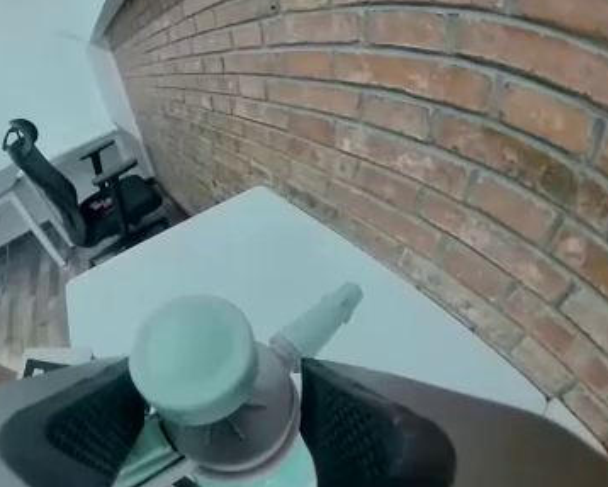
<question>Estimate the camera's range to the spot at (267, 236).</question>
<answer>The photo places the spot at (267, 236) at a depth of 57.0 centimetres.</answer>
<question>In this picture, how far from the camera is the spot at (442, 165)?</question>
<answer>The z-distance from the camera to the spot at (442, 165) is 34.8 centimetres.</answer>
<question>Camera distance of the spot at (267, 133)?</question>
<answer>Seen from the camera, the spot at (267, 133) lies at a depth of 58.9 centimetres.</answer>
<question>How far is the spot at (214, 107) from where the picture was taken?</question>
<answer>The distance between the lens and the spot at (214, 107) is 70.1 centimetres.</answer>
